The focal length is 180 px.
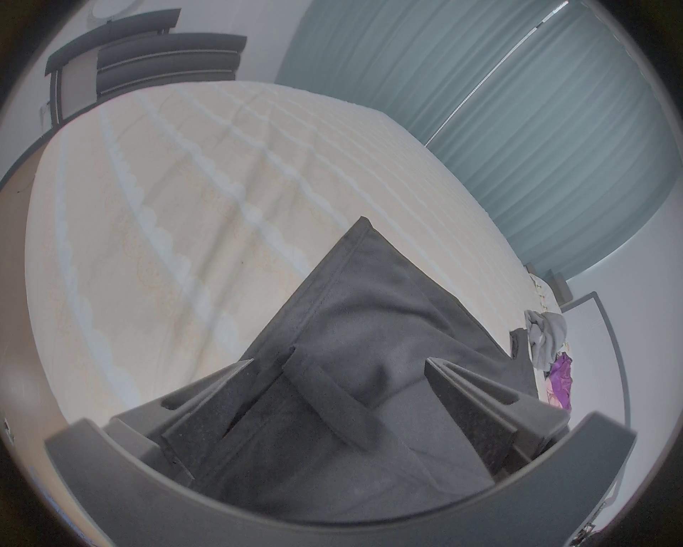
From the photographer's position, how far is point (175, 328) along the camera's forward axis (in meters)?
0.09

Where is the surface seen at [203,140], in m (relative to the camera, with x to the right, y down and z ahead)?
(-0.163, -0.158, 0.157)

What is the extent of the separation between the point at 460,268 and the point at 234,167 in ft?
1.21

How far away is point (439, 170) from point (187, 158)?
34.40 inches

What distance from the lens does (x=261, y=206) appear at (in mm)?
156

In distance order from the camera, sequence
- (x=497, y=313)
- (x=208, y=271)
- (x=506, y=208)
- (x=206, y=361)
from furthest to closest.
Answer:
(x=506, y=208)
(x=497, y=313)
(x=208, y=271)
(x=206, y=361)

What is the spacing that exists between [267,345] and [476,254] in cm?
48.4

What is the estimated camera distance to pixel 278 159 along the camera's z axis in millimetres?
199

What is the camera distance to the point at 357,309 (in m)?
0.15

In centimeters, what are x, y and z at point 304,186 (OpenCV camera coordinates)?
(-4.1, -9.9, 19.7)

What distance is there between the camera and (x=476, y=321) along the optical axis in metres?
0.22

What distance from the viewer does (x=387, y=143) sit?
1.549 feet

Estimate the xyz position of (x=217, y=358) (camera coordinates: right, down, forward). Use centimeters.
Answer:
(-7.4, 5.1, 9.2)

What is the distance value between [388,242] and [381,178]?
16.9 cm

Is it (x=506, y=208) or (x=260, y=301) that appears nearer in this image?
(x=260, y=301)

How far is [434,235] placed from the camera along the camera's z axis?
302mm

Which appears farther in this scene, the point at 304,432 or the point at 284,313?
the point at 284,313

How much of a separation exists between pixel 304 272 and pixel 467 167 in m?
1.50

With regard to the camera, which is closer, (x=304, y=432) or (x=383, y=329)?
(x=304, y=432)

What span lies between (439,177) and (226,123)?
0.67 meters

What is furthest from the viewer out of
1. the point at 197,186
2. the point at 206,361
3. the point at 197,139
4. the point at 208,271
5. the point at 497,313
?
the point at 497,313

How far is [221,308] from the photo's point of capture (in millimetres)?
106

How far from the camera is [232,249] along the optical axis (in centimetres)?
12.6
